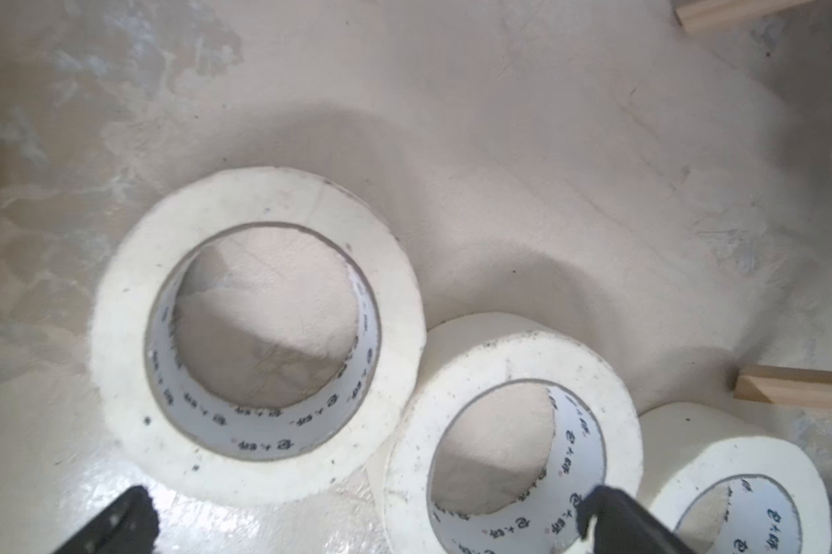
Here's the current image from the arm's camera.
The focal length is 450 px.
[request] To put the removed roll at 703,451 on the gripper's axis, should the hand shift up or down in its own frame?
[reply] down
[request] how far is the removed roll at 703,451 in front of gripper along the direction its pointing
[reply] 8.5cm
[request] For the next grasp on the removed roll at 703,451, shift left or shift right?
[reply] right
